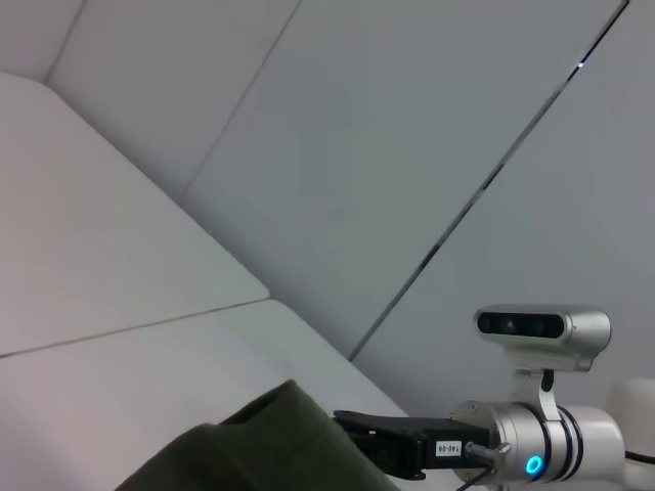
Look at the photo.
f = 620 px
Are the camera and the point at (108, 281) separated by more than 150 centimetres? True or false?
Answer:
False.
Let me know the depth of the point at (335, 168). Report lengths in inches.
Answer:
Approximately 37.3 inches.
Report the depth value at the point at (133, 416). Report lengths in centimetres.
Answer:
It's roughly 54.3 centimetres from the lens.
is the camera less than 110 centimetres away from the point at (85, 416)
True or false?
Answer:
True.
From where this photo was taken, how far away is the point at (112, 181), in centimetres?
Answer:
94.6 centimetres, roughly.
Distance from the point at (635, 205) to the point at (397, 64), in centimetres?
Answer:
The distance is about 36.9 centimetres.
